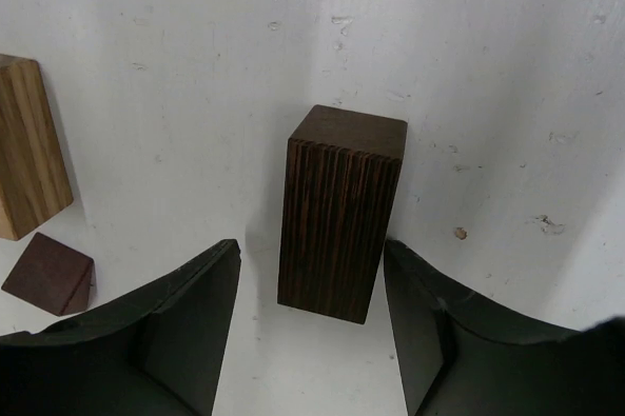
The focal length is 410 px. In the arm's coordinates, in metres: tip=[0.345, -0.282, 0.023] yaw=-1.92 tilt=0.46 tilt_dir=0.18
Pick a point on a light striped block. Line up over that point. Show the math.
Light striped block: pixel (21, 151)
Spot straight below the gripper: (308, 248)
Error right in the picture: about -0.100 m
Error up in the picture: about 0.034 m
Picture right, in the arm's axes = (cos(yaw), sin(yaw)) = (cos(-1.92), sin(-1.92)) = (-0.342, -0.940)
Picture up, in the arm's axes = (-sin(yaw), cos(yaw)) = (0.940, -0.342)
Move = error right * picture right + error up * picture up = -0.100 * (-0.342, -0.940) + 0.034 * (0.940, -0.342) = (0.066, 0.082) m
Target = tip + move = (0.345, -0.282) + (0.066, 0.082) = (0.411, -0.200) m
Distance to move = sqrt(0.066^2 + 0.082^2) = 0.105 m
Lined up before the move (within 0.02 m)? 0.105 >= 0.02, so no
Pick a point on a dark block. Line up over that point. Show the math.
Dark block: pixel (340, 214)
Spot straight below the gripper: (308, 248)
Error right in the picture: about 0.017 m
Error up in the picture: about 0.030 m
Picture right, in the arm's axes = (cos(yaw), sin(yaw)) = (cos(-1.92), sin(-1.92)) = (-0.342, -0.940)
Picture up, in the arm's axes = (-sin(yaw), cos(yaw)) = (0.940, -0.342)
Move = error right * picture right + error up * picture up = 0.017 * (-0.342, -0.940) + 0.030 * (0.940, -0.342) = (0.022, -0.026) m
Target = tip + move = (0.345, -0.282) + (0.022, -0.026) = (0.367, -0.308) m
Distance to move = sqrt(0.022^2 + (-0.026)^2) = 0.034 m
Lined up before the move (within 0.02 m)? 0.034 >= 0.02, so no
